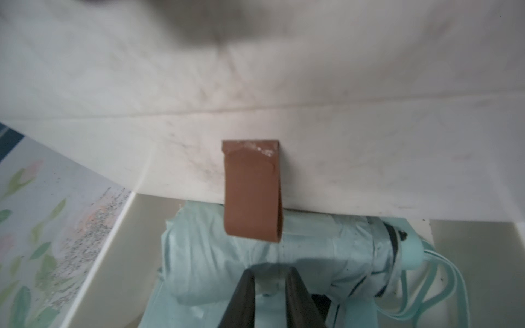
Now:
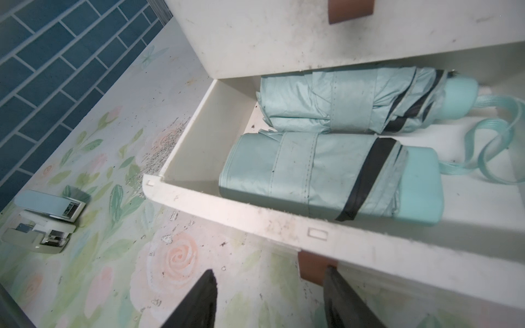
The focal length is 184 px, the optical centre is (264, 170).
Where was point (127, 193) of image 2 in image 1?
[36, 301]
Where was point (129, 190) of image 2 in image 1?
[39, 297]
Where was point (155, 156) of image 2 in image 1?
[78, 244]
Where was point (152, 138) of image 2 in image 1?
[77, 216]
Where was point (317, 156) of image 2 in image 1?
hidden
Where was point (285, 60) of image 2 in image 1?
[207, 197]
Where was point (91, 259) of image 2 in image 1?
out of view
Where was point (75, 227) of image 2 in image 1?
out of view
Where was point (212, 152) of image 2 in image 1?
[132, 283]
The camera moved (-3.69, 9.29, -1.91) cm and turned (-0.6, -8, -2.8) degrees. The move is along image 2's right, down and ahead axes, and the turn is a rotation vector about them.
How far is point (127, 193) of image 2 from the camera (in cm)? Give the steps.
Same point in image 1: (36, 301)
Lens distortion: small, but non-square pixels can throw off triangulation
Estimated depth ≈ 26.0 cm
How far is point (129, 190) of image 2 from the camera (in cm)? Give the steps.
Same point in image 1: (39, 297)
Lens distortion: small, but non-square pixels can throw off triangulation
Estimated depth ≈ 26.1 cm
